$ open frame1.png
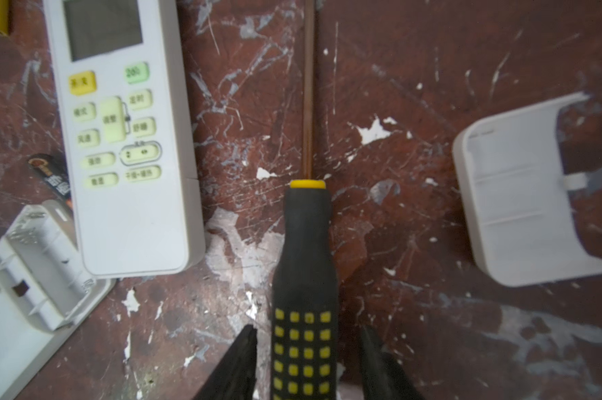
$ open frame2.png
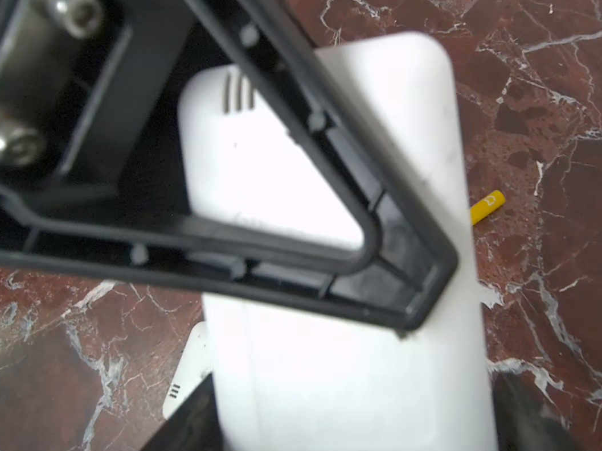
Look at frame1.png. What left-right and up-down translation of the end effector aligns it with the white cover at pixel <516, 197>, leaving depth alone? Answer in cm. 7.8 centimeters right, then 5.3 centimeters up
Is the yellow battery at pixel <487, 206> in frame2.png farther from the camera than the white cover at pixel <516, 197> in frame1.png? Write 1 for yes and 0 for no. 1
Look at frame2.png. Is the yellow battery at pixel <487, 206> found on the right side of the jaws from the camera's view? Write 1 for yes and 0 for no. 1
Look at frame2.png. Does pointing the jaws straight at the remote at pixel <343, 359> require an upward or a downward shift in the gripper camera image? up
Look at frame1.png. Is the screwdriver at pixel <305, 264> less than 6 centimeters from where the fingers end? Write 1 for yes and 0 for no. 1
